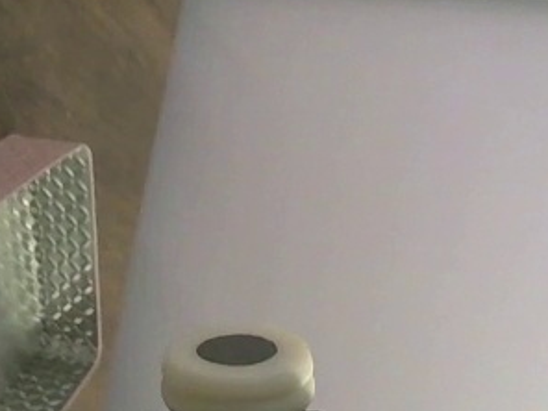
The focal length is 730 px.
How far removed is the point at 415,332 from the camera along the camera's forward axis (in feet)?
2.338

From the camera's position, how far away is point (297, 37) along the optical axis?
78.9cm

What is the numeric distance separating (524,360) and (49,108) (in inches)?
19.17

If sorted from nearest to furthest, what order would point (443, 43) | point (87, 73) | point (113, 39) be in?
point (87, 73)
point (113, 39)
point (443, 43)

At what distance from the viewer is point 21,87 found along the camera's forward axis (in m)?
0.464

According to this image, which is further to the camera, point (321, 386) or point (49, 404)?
point (321, 386)

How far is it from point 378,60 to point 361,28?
0.041 meters

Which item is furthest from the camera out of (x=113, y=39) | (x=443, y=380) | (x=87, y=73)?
(x=443, y=380)

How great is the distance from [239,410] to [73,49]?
48.9 cm

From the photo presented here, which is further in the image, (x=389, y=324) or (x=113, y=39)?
(x=389, y=324)

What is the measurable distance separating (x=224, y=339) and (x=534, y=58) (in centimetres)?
73.1

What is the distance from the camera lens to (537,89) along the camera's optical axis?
2.446 ft

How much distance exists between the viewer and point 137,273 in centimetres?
75.2

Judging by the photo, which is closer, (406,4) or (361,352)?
(361,352)

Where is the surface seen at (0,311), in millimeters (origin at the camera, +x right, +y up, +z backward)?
(-181, -71, -472)

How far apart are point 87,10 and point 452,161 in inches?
15.45

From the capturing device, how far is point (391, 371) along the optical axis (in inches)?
27.87

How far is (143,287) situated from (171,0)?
29.4 centimetres

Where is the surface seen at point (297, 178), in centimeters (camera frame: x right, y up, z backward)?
(2.3, 2.8, -75.7)

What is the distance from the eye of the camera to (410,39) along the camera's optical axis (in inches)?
30.47

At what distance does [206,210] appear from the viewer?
2.491ft

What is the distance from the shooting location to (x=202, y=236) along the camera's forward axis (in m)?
0.754

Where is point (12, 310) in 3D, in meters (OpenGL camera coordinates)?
(-0.179, -0.071, -0.486)
